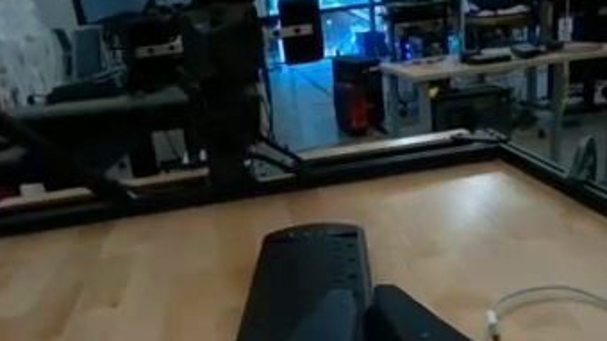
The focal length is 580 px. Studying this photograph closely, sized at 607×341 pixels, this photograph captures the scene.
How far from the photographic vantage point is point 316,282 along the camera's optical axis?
0.447 meters

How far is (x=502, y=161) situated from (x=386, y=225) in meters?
0.252

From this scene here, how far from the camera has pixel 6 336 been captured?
1.565ft

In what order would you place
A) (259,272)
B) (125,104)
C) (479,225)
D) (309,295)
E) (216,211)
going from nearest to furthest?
(309,295) < (259,272) < (479,225) < (216,211) < (125,104)

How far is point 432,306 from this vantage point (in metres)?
0.448

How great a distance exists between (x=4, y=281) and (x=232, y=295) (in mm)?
259

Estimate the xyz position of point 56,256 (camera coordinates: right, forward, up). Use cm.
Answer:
(-27.5, 63.2, -9.6)

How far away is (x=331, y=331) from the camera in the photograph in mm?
82

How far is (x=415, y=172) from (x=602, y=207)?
0.817 ft

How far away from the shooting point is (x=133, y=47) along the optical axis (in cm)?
54.7

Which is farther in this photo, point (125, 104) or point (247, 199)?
point (125, 104)

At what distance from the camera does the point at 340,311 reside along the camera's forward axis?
0.091 m

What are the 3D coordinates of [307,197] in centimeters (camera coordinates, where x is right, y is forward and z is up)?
(0.5, 72.9, -3.5)

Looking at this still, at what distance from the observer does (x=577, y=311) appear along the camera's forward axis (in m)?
0.417

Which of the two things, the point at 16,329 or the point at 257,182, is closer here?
the point at 16,329

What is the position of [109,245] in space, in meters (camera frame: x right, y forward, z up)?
(-0.219, 0.644, -0.085)

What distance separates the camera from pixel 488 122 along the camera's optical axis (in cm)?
343.3

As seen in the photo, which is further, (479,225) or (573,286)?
(479,225)

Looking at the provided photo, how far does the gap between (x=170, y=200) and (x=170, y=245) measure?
0.415 feet

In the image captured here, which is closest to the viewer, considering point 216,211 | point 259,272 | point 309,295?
point 309,295

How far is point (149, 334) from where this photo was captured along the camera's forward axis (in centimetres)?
45.6

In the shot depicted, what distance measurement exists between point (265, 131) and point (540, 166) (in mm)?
350

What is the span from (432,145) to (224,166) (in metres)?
0.302
